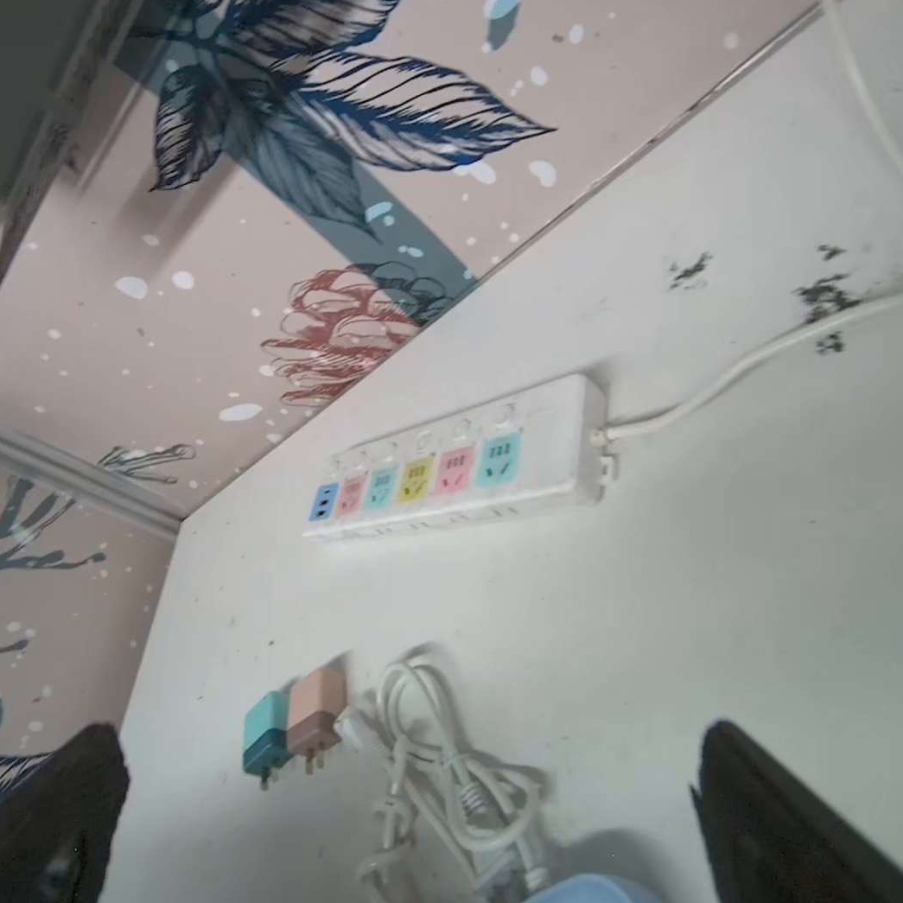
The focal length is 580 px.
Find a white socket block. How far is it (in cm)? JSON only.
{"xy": [502, 461], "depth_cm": 38.5}
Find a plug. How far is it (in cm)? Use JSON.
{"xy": [266, 753], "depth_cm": 44.5}
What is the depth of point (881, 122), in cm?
32.2
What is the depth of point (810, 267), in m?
0.319
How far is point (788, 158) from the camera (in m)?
0.363
